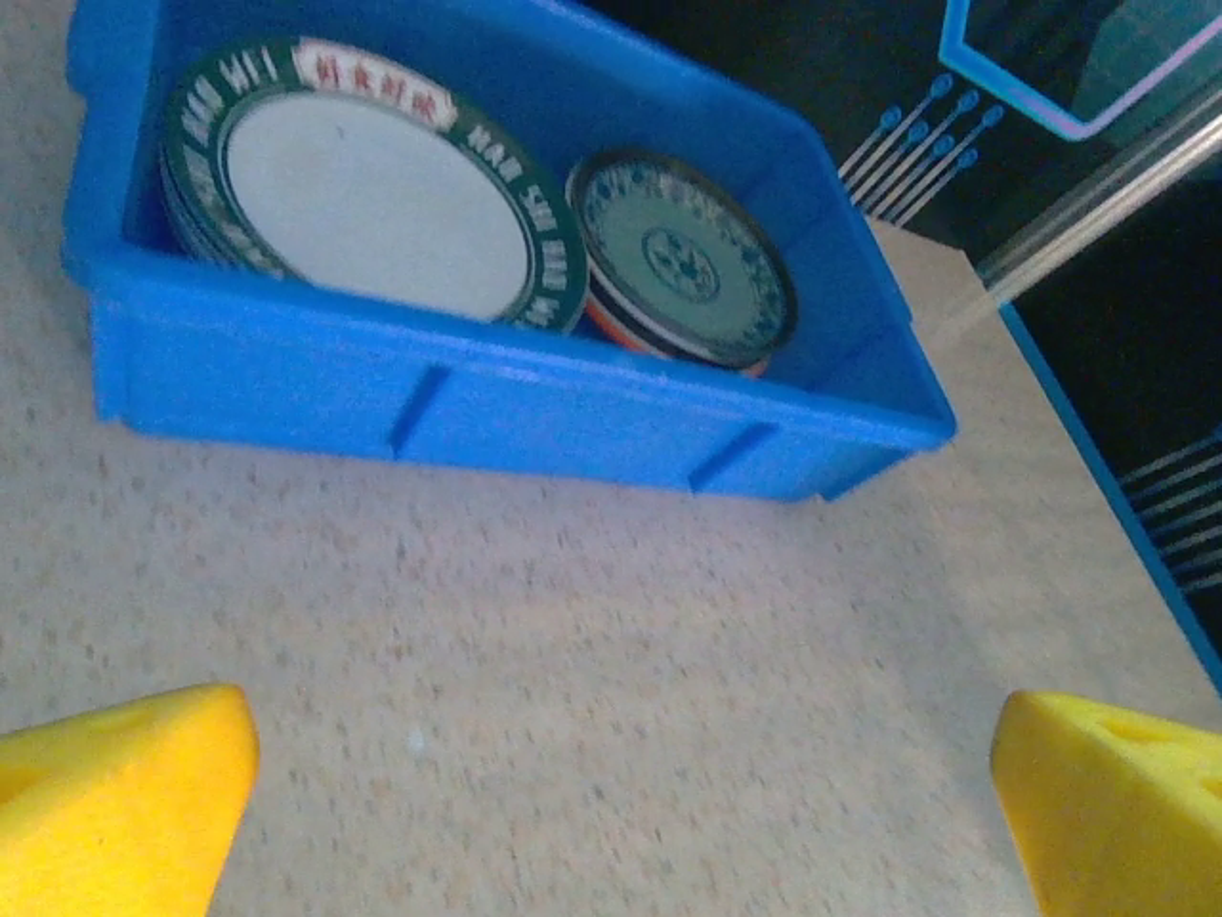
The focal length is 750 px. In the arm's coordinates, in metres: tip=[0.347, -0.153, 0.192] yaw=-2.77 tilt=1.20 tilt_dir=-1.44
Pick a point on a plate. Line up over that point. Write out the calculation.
Plate: at (684, 262)
Where the gripper would land: (300, 891)
Offset right in the image ≈ 0.123 m
Offset up in the image ≈ 0.323 m
Image right, in the arm's axes = (cos(yaw), sin(yaw)) = (cos(-2.77), sin(-2.77)) = (-0.932, -0.363)
Image up, in the arm's axes = (-sin(yaw), cos(yaw)) = (0.363, -0.932)
Move = offset right × image right + offset up × image up = 0.123 × (-0.932, -0.363) + 0.323 × (0.363, -0.932) = (0.003, -0.346) m
Goal = tip + move = (0.347, -0.153) + (0.003, -0.346) = (0.350, -0.499) m
Distance to move = √(0.003² + (-0.346)²) = 0.346 m
Lined up before moving (within 0.02 m)? 0.346 ≥ 0.02, so no
